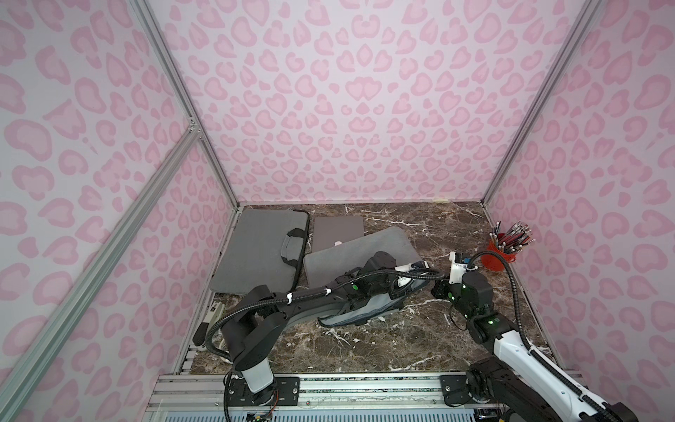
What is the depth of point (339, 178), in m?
1.170
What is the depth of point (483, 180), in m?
1.190
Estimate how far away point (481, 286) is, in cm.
61.8
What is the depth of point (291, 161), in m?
1.111
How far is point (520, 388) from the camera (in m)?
0.581
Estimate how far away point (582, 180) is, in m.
0.776
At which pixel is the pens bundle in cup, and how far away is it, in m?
(510, 240), 0.922 m
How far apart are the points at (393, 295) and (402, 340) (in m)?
0.205
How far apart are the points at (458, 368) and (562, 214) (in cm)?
59.5
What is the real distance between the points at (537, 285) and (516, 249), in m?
0.210
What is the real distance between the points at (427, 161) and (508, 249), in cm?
46.2
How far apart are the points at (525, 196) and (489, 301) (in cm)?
60.4
